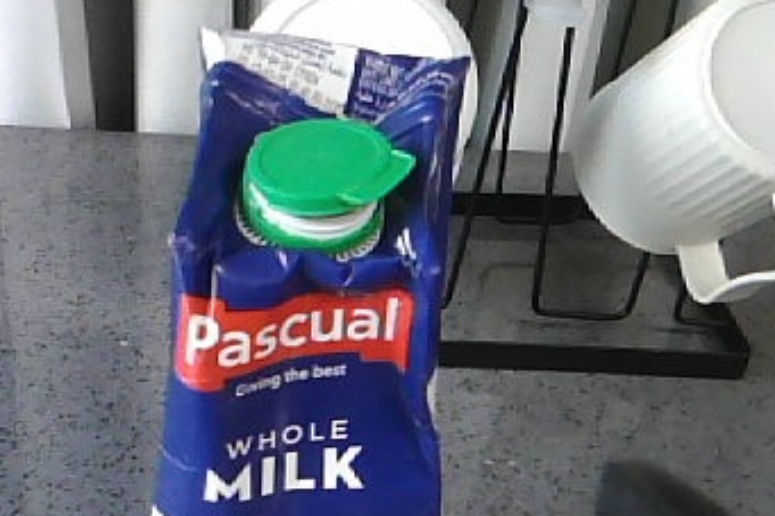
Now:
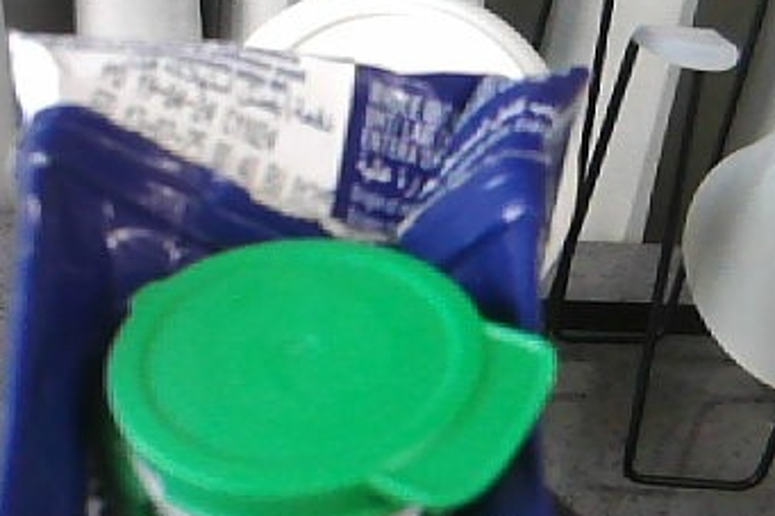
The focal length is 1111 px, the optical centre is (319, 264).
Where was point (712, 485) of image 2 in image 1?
[594, 316]
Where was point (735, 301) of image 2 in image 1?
[603, 186]
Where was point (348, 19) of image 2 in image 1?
out of view
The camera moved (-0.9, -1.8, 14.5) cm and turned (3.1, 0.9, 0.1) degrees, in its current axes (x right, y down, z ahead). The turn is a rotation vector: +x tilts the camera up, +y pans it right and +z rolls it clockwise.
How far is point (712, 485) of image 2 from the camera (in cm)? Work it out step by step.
Match in image 1: (594, 316)
Lens distortion: small
Without the rotation = (594, 316) rotated by (-3.1, -0.9, -0.1) degrees = (577, 376)
Disparity in x = 577 - 712 = -135 px
Pixels from centre = 577 - 319 = 258 px
Depth = (focal length * move right - pixels from centre * move ahead) / disparity = (1111 * (-0.9) - 258 * 14.5) / (-135) = (-999.9 - 3741) / (-135) = -4740.9 / (-135) = 35.1 cm
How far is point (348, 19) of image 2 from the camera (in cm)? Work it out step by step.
Match in image 1: out of view, so can't triangulate
Depth by eye ≈ 24.7 cm
